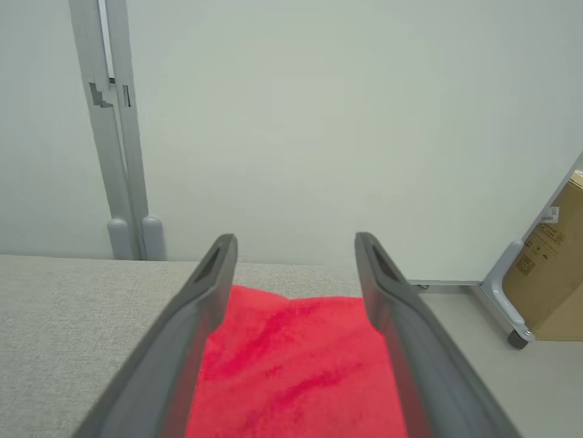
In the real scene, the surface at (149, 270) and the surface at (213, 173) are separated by twenty-four centimetres, point to point.
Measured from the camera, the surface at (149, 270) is thirty-four centimetres away.
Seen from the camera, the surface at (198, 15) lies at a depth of thirty-nine centimetres.
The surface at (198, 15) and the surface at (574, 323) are one hundred thirteen centimetres apart.
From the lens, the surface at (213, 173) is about fifty-three centimetres away.
